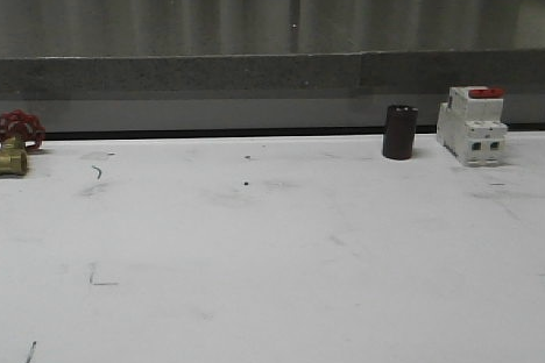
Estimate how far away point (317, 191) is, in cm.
53.0
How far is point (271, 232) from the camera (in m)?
0.467
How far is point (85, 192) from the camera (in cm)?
53.6
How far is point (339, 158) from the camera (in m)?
0.598
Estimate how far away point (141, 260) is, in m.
0.433
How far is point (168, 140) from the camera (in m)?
0.657
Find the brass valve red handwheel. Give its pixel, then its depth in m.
(19, 133), 0.600 m
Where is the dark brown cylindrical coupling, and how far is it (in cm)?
(401, 121), 57.5 cm
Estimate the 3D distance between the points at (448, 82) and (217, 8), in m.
0.748
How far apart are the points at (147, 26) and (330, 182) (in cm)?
81.6
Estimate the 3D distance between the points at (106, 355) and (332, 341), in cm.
13.6
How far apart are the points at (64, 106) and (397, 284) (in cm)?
42.0
